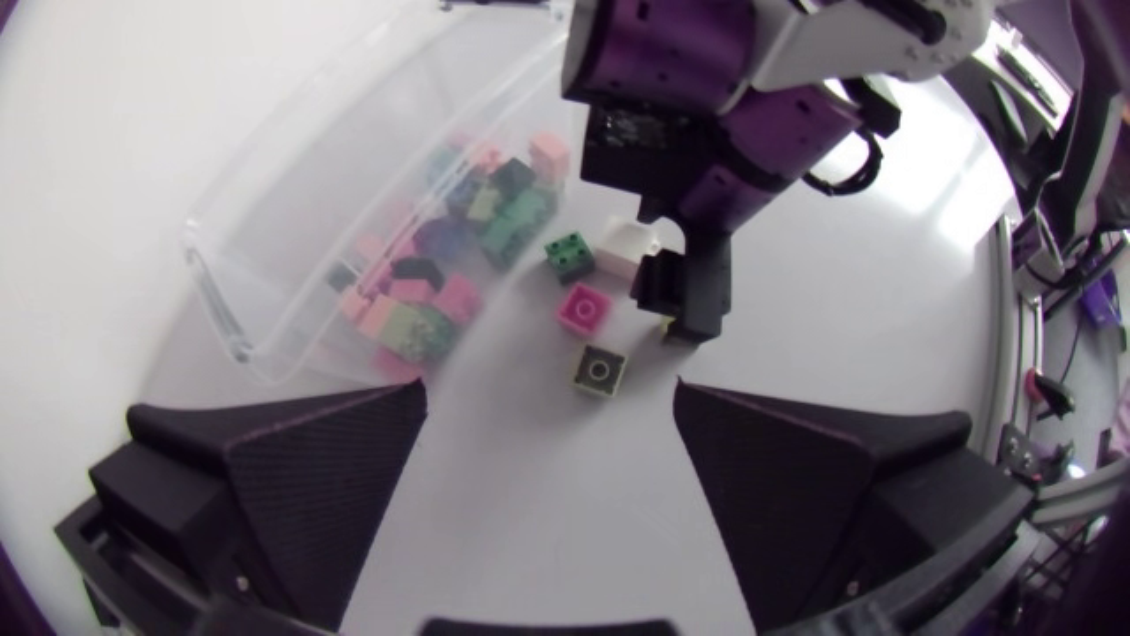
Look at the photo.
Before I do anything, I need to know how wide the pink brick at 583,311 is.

About 1.3 inches

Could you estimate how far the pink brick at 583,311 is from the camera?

About 11.7 inches

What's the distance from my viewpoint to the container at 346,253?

About 6.0 inches

